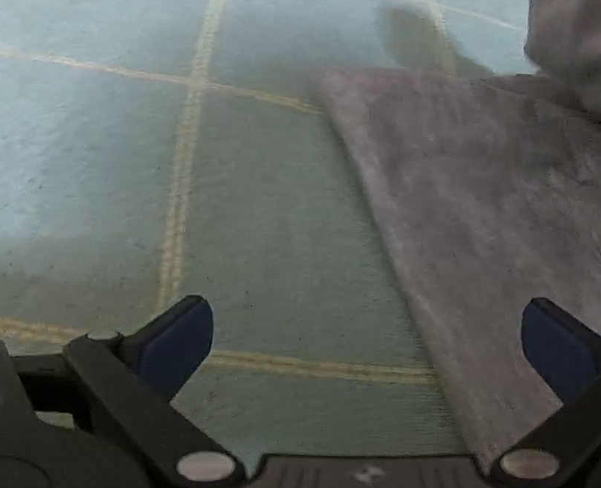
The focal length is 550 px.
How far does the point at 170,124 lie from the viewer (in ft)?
0.789

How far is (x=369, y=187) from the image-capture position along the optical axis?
9.52 inches

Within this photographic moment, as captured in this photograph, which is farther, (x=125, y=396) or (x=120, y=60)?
(x=120, y=60)

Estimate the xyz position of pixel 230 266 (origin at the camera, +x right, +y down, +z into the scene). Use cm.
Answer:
(-2.7, 0.9, 20.8)

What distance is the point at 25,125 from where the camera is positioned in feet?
0.717

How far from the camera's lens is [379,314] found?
0.212 metres

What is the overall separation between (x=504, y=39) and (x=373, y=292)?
0.266 meters

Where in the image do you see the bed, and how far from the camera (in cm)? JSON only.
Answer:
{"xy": [42, 46], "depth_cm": 24.8}

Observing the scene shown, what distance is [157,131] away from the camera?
23.7cm

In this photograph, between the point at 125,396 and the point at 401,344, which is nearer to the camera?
the point at 125,396

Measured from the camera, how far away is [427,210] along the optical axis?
0.243 meters

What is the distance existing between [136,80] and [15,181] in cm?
8.2

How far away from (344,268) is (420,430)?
71 millimetres

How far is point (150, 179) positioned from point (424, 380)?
0.135 metres

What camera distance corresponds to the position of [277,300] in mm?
205

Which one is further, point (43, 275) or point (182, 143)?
point (182, 143)

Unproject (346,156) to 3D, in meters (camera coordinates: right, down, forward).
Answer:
(0.022, -0.041, 0.257)

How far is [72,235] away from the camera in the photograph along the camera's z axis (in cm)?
19.7
